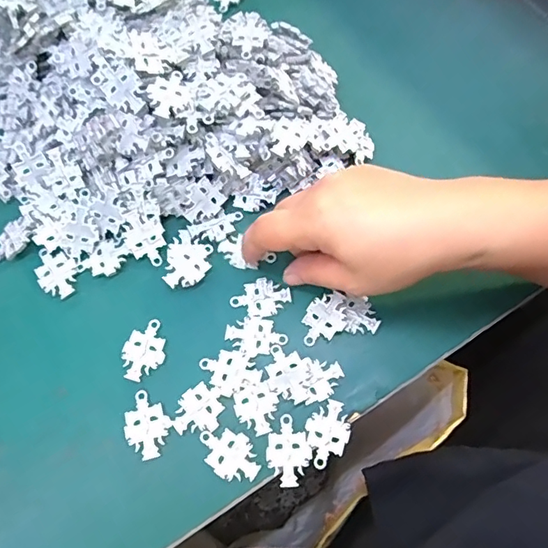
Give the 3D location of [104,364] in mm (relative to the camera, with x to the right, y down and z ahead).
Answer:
(-104, 56, 290)

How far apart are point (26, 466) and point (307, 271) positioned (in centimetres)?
20.2

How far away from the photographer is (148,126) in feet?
0.99

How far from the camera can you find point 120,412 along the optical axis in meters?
0.28

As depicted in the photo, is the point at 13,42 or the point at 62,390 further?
the point at 13,42

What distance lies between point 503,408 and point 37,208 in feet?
1.34

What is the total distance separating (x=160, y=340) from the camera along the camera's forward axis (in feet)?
0.97

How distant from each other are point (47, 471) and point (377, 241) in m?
0.23

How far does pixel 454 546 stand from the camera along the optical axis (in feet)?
0.68

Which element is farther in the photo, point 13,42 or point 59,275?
point 13,42

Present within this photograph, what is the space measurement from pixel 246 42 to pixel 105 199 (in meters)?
0.15

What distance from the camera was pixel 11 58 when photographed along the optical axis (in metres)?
0.34

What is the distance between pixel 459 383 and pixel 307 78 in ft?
0.97

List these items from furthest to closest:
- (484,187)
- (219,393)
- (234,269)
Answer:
(234,269) → (219,393) → (484,187)

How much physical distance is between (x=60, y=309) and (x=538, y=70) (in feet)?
1.31

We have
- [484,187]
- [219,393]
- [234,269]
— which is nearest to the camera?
[484,187]

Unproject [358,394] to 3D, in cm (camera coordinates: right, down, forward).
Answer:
(5.1, 7.3, 28.5)

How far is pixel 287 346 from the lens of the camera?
11.59 inches

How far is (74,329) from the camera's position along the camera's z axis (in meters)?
0.30

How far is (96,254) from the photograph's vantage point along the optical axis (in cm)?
31.1

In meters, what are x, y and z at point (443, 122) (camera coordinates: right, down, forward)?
(0.131, -0.117, 0.364)

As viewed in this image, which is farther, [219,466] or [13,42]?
[13,42]

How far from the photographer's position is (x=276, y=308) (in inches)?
11.90
